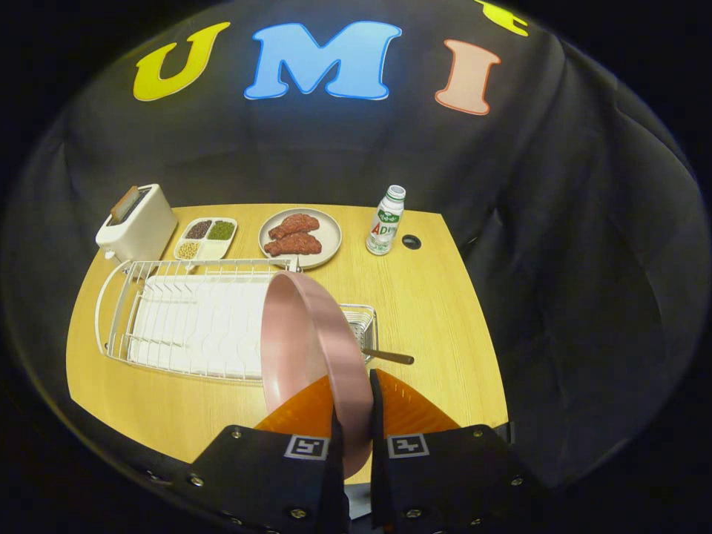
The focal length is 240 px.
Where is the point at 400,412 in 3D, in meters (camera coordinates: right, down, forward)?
(0.019, 0.072, 0.086)

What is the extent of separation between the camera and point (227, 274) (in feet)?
1.595

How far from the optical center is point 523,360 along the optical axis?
0.601 meters

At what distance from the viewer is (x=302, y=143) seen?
1.760 feet

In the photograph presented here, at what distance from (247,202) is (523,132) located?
896mm

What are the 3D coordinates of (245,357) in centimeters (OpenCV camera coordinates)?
(-19.8, 18.2, 37.4)

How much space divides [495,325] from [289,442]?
3.003 ft

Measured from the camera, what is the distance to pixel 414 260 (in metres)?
0.604

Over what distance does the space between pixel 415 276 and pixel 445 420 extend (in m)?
0.507

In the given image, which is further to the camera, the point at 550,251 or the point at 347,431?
the point at 550,251

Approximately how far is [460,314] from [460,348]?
98mm

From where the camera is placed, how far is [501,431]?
0.323 metres

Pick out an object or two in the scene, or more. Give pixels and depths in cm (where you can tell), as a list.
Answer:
- pink plate [312, 348]
- dish rack [175, 319]: 39.0 cm

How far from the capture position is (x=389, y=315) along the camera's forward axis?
48.6 cm

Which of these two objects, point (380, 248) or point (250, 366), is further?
point (380, 248)

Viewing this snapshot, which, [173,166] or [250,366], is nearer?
[250,366]

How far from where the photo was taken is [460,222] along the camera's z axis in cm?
83.3

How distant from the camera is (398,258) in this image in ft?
1.970
